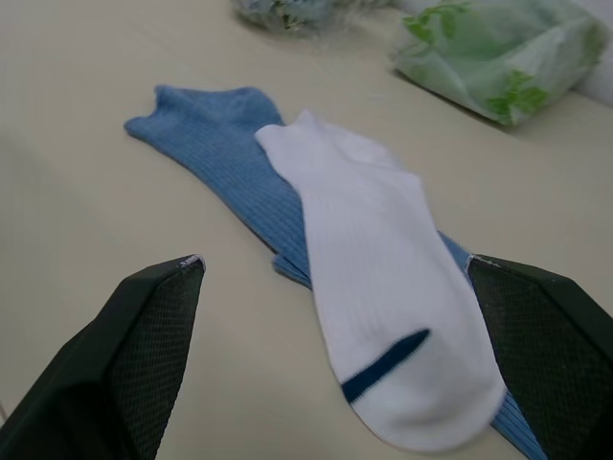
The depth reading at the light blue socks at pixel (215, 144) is twenty-three centimetres.
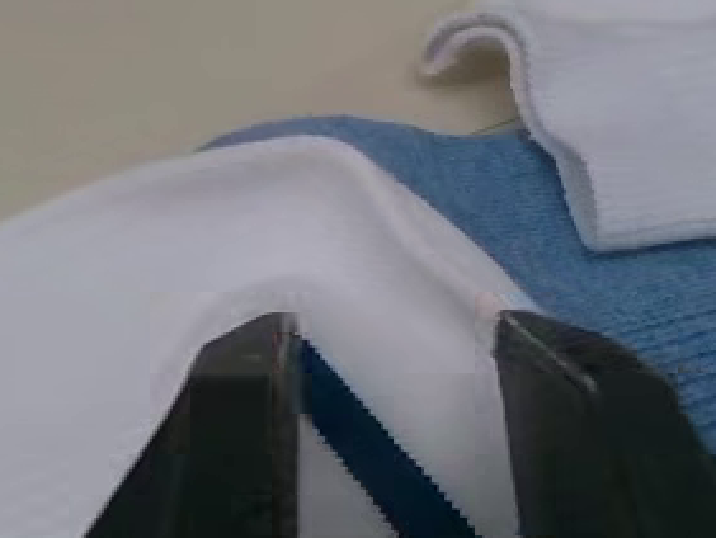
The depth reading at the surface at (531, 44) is sixteen centimetres.
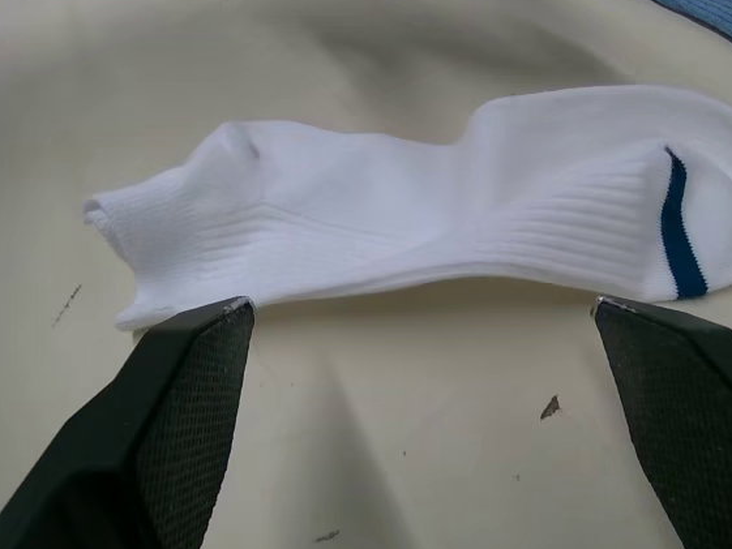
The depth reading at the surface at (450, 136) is eighteen centimetres.
